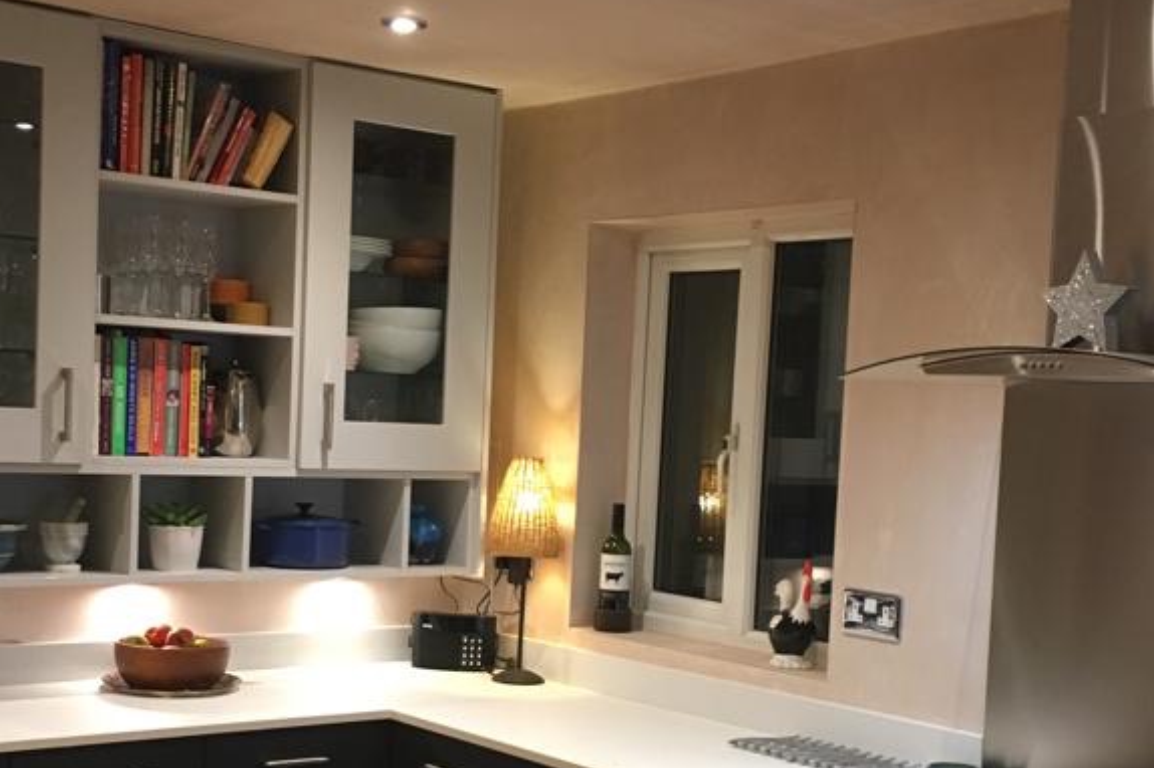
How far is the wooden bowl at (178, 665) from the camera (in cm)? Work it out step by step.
Edge pixels: (114, 665), (229, 665)
Real span ≈ 25.5 cm
Span in the image = 229 - 114 = 115 px
Focal length ≈ 1780 px
Depth = focal length * real span / span in the image = 1780 * 25.5 / 115 = 394.7 cm
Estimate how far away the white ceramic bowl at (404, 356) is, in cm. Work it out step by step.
Edge pixels: (358, 358), (436, 355)
Real span ≈ 18.9 cm
Span in the image = sqrt((436 - 358)^2 + (358 - 355)^2) = 78 px
Depth = focal length * real span / span in the image = 1780 * 18.9 / 78 = 431.3 cm
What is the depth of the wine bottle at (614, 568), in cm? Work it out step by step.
Edge pixels: (613, 504), (612, 633)
Real span ≈ 32.4 cm
Span in the image = sqrt((613 - 612)^2 + (633 - 504)^2) = 129 px
Depth = focal length * real span / span in the image = 1780 * 32.4 / 129 = 447.1 cm
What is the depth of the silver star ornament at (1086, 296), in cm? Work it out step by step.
Edge pixels: (1085, 252), (1085, 349)
Real span ≈ 15.9 cm
Span in the image = 349 - 252 = 97 px
Depth = focal length * real span / span in the image = 1780 * 15.9 / 97 = 291.8 cm
